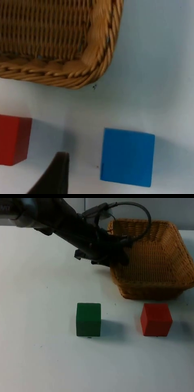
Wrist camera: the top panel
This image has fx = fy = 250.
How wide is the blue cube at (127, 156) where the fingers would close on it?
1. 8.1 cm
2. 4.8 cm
2. 4.8 cm

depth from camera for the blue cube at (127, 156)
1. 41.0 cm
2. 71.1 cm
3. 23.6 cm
3. 23.6 cm

